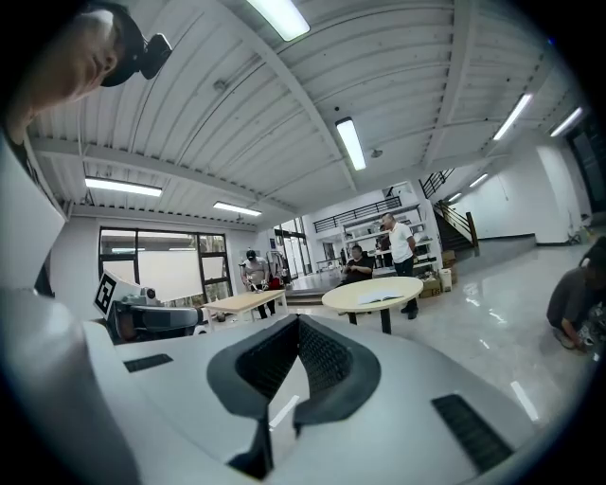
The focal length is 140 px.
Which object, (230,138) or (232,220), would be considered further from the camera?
(232,220)

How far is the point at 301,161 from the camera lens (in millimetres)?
2332

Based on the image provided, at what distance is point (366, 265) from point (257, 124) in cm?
279.7

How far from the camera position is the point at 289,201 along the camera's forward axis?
3.90 m

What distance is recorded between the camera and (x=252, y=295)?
236.7cm

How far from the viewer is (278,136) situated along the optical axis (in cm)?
169.0

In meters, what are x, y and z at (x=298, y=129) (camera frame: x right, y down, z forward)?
(-0.010, -1.571, 1.621)

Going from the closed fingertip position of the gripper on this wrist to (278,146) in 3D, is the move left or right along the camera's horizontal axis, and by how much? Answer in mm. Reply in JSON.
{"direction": "left", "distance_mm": 301}

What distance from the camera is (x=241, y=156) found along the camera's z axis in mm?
1901

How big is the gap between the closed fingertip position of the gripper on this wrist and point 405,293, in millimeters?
1213

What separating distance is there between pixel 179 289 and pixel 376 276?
4.88 m

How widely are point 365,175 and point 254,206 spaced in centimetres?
301.4

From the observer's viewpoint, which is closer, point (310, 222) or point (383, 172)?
point (383, 172)

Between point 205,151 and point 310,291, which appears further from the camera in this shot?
point 310,291

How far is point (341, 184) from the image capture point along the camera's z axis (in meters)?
3.43

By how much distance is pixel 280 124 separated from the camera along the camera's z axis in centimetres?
148.8

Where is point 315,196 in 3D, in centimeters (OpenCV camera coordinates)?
(45.9, -138.3, 390.4)

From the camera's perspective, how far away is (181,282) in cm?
315.1

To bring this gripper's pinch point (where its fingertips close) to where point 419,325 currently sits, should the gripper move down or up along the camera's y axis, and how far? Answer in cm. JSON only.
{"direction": "down", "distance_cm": 101.4}

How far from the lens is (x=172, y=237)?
10.348ft

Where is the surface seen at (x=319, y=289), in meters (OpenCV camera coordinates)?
(0.598, 1.314, 4.138)

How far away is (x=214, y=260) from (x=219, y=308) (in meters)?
2.87

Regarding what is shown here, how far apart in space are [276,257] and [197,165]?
4.32 metres

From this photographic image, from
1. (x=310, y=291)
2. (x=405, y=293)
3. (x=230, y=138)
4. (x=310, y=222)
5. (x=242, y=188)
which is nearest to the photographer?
(x=405, y=293)

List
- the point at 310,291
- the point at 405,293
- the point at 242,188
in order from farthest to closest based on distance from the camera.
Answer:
the point at 310,291 > the point at 242,188 > the point at 405,293

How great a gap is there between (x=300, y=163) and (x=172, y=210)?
315.6 cm

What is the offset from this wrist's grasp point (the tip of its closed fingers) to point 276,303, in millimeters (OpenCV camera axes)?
(-717, 1819, 4274)
